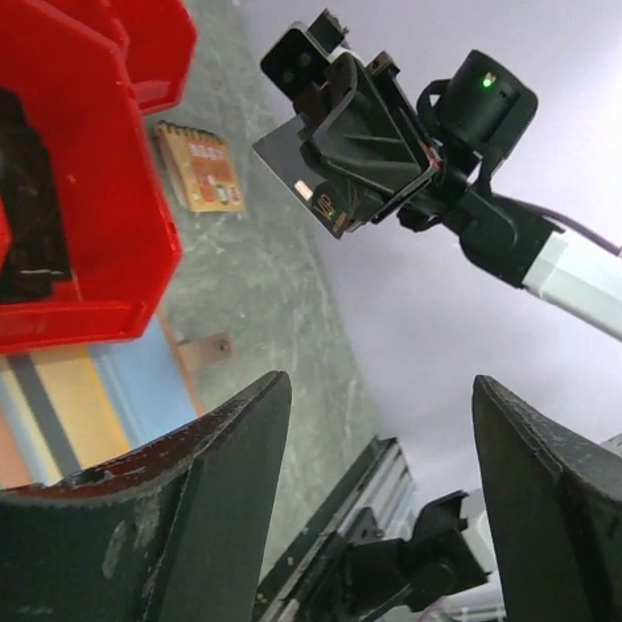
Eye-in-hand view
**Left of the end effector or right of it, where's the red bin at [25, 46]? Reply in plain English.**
Relative to the end effector, the red bin at [25, 46] falls on the left.

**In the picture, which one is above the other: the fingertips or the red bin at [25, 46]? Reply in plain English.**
The red bin at [25, 46] appears above the fingertips in the picture.

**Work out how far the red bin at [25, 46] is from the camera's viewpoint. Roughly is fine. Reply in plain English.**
The estimated depth of the red bin at [25, 46] from the camera is 296mm.

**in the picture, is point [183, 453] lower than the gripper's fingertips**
Yes.

